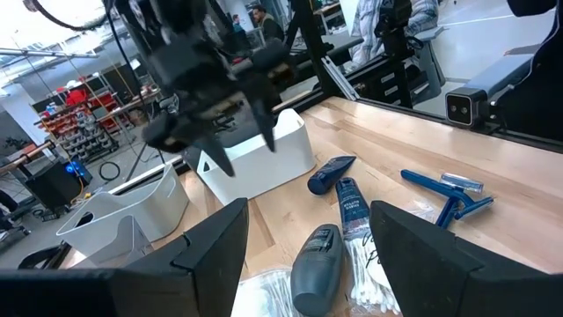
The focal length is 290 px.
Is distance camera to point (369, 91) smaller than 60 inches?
Yep
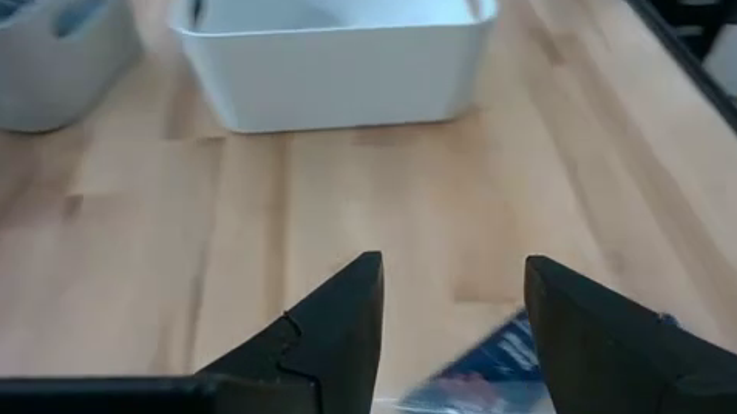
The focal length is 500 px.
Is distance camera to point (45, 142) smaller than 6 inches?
Nope
